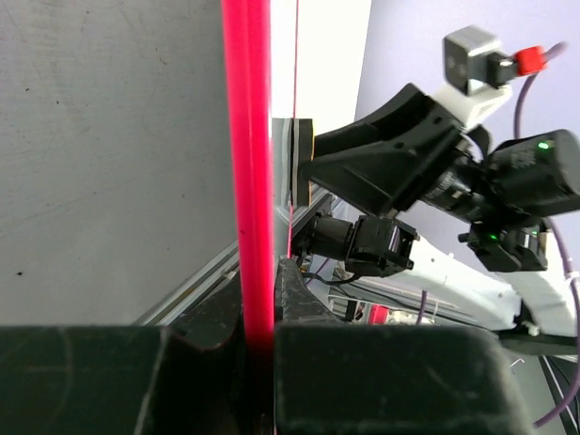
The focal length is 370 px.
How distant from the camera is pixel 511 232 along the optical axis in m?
0.364

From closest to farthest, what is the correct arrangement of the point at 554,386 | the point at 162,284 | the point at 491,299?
the point at 162,284 → the point at 491,299 → the point at 554,386

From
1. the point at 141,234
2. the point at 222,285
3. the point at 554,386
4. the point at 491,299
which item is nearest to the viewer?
the point at 141,234

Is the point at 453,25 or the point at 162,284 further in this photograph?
the point at 453,25

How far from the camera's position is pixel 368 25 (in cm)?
65.1

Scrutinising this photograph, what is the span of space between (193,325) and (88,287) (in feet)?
0.470

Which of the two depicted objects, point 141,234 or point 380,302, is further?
point 380,302

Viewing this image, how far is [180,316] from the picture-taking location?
28.3 centimetres

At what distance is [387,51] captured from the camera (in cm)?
70.0

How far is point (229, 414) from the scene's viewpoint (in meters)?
0.066

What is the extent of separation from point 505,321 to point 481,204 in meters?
0.275

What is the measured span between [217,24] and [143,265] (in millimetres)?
165

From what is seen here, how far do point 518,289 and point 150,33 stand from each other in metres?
0.487

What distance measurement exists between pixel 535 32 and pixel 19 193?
2.476ft

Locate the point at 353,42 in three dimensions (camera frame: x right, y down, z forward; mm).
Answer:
(102, -278, 591)

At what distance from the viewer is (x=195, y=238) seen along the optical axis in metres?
0.281

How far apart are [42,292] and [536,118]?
76.4 centimetres

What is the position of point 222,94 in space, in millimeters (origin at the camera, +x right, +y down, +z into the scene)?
(-50, -90, 270)

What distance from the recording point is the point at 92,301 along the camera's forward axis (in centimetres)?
19.7

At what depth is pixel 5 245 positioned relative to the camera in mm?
147

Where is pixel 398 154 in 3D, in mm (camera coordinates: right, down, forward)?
(85, -49, 292)

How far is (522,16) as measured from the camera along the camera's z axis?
24.09 inches

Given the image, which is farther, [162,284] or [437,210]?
[437,210]
